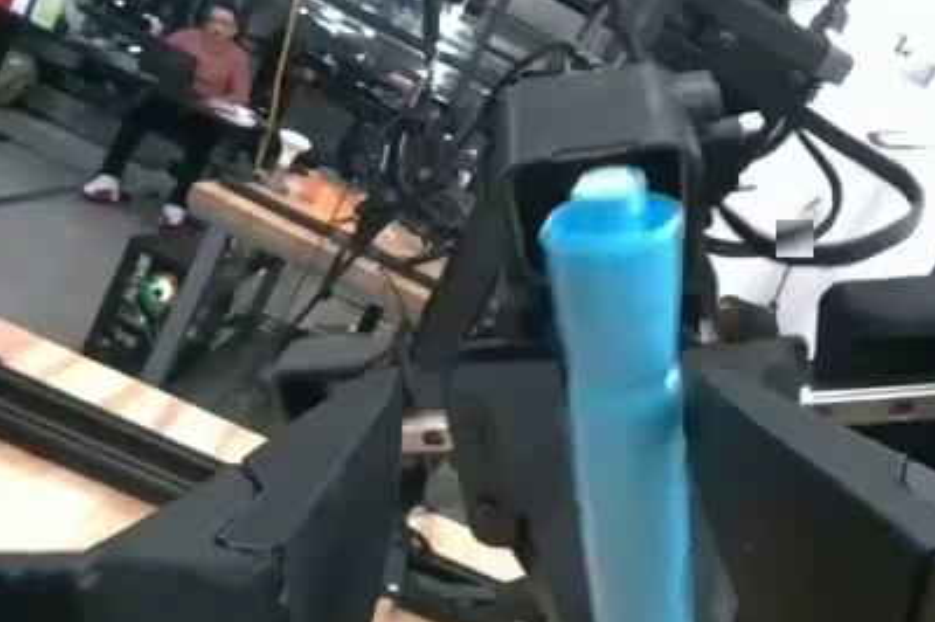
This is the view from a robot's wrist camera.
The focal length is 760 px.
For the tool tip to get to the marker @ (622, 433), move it 1.0 centimetres to the right, 0.2 centimetres down and 0.5 centimetres back.
